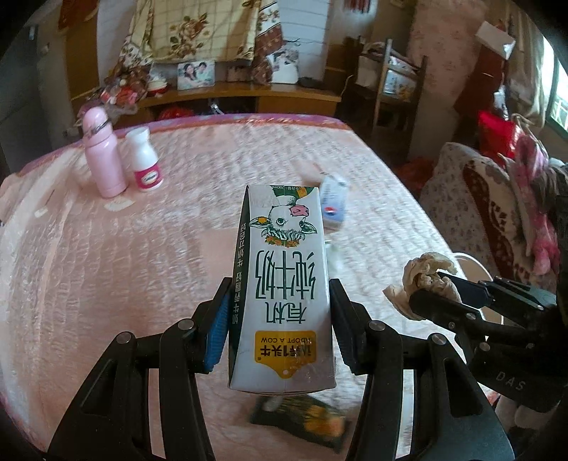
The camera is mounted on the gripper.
[request] The spot at pixel (x=353, y=210) and the milk carton located at (x=284, y=283): which one is nearer to the camera?
[reply] milk carton located at (x=284, y=283)
[request] How far into the scene is the spot at pixel (x=360, y=51), counting from the camera (cm)?
[reply] 108
[request] Can you tell how far the spot at pixel (x=445, y=104) is from the camera (cm)?
[reply] 105
[request] Range to the spot at pixel (x=275, y=309) (cm)?
[reply] 9
[request] Can you tell how far the spot at pixel (x=203, y=132) is from the camera (cm)?
[reply] 50
[request] Compute the depth of the spot at pixel (x=454, y=311) in camera coordinates. [cm]
[reply] 9
[request] Is the spot at pixel (x=248, y=287) less than 7 cm from the camera? (Y/N)
[reply] N.
[request] What's the length of the vector from the spot at pixel (x=454, y=311) to the milk carton located at (x=284, y=283) (cm)?
[reply] 10
